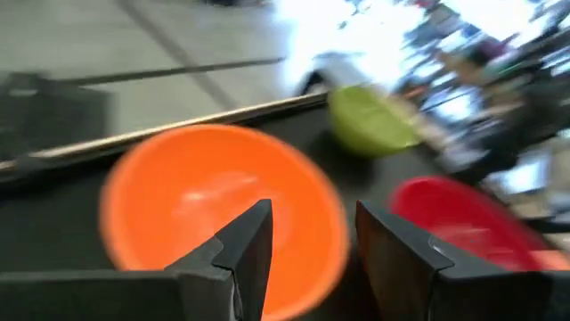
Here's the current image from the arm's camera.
### Compute the depth of the orange bowl at (214, 196) in camera coordinates. (Unit: cm)
36.0

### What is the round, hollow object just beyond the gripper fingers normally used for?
It is normally used for holding or serving food.

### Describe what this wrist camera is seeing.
Several brightly coloured bowls sit on a dark surface, with two black gripper fingers at the bottom of the view. Behind them is a pale tiled floor, and a blurry jumble of items is at the upper right. The whole background is out of focus.

### Is the surface at (492, 230) further away from the camera than the surface at (126, 99)?
no

### I'm wondering how far the orange bowl at (214, 196) is from the surface at (289, 218). (Unit: cm)
9.8

### Which object has the greater depth, the surface at (50, 265) or the surface at (289, 218)?
surface at (289, 218)

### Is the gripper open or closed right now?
It is open.

